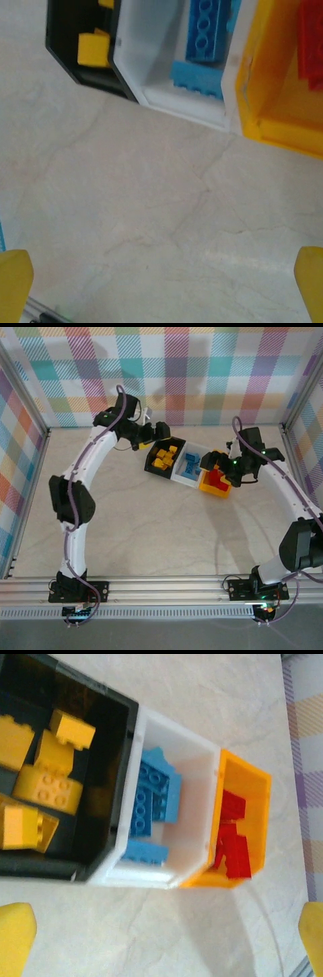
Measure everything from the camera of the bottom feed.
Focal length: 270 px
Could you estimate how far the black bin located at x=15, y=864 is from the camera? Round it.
22 centimeters, roughly.
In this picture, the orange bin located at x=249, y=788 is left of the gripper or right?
Hmm, right.
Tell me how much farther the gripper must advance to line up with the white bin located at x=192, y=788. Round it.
Around 25 centimeters to go.
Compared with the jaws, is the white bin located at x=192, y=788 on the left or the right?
Right!
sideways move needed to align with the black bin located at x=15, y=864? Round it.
12 centimeters to the left, approximately.
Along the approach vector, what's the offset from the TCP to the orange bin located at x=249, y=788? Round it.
Roughly 31 centimeters.
